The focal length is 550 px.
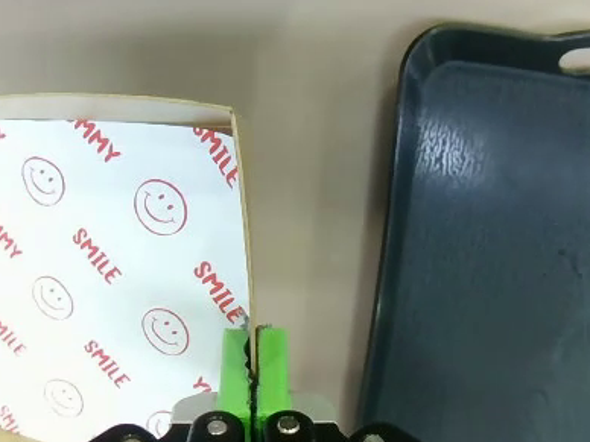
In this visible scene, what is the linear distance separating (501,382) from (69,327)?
306 millimetres

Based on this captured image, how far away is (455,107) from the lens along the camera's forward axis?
31.0cm

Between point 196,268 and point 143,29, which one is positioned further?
point 143,29

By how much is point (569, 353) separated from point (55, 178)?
1.167 feet

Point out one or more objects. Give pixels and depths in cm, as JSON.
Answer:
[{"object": "flimsy box", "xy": [61, 263], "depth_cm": 15.8}]

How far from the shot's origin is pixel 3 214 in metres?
0.157

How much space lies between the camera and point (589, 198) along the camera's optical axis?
12.83 inches

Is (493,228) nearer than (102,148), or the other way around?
(102,148)

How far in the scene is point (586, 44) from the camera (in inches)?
10.78

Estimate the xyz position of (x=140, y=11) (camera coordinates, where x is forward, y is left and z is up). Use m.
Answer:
(0.296, 0.088, 0.122)

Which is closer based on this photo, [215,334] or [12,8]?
[215,334]

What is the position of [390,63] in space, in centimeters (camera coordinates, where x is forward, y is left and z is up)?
(30.6, -5.6, 9.0)

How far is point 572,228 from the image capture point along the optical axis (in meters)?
0.331

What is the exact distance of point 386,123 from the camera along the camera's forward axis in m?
0.316

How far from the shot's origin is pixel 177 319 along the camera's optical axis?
0.522 ft

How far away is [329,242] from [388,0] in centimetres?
14.8

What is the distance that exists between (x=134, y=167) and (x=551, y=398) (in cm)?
35.6

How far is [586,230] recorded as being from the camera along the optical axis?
332 mm
